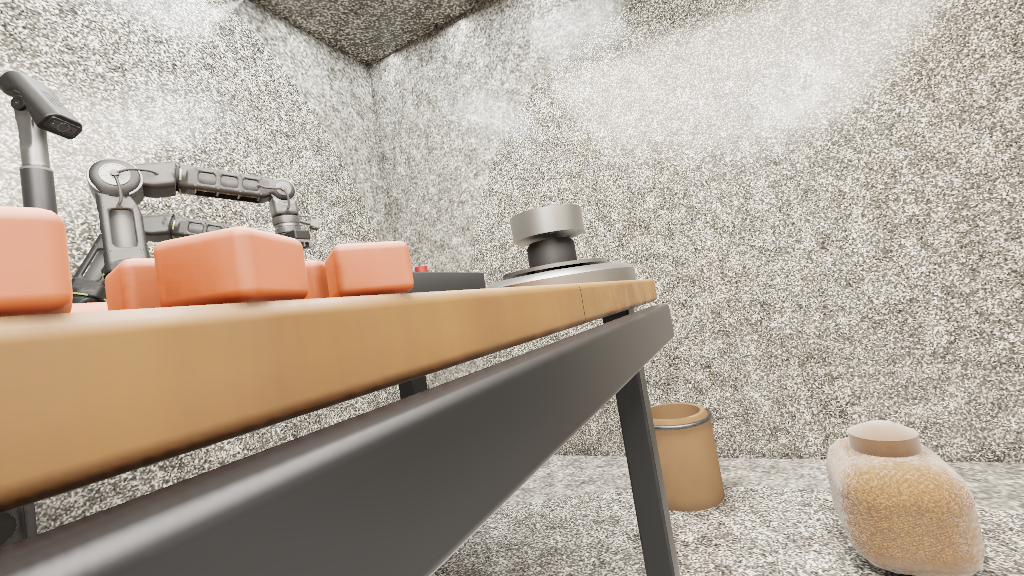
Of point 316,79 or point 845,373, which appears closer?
point 845,373

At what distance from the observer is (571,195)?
82.50 inches

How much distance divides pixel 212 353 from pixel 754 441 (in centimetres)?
202.8

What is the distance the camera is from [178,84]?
66.88 inches

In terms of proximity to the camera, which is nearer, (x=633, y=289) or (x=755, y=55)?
(x=633, y=289)

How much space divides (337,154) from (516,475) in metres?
2.411

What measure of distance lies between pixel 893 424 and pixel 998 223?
2.985 ft

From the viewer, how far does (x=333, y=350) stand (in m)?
0.233

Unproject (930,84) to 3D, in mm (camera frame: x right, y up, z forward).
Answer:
(1441, 700, 1485)

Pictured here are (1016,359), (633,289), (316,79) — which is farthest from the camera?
(316,79)

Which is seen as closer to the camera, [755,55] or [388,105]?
[755,55]

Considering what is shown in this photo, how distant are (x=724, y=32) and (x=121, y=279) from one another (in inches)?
84.79

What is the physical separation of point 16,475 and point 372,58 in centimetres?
296.7

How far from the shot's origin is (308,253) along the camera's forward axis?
209.0 cm

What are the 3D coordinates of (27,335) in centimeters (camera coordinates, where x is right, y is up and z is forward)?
(-15.2, -1.5, 13.5)

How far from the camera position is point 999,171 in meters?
1.413

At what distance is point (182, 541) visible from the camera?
136 mm

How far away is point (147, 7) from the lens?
1.647 meters

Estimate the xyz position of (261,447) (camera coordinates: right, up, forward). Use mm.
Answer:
(-1014, -646, 1747)

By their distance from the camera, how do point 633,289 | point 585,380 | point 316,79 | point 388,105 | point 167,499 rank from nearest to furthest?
point 167,499 < point 585,380 < point 633,289 < point 316,79 < point 388,105

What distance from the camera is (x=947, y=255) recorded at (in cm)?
147.7

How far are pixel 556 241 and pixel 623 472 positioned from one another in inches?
49.87

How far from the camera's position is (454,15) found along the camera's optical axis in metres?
2.364
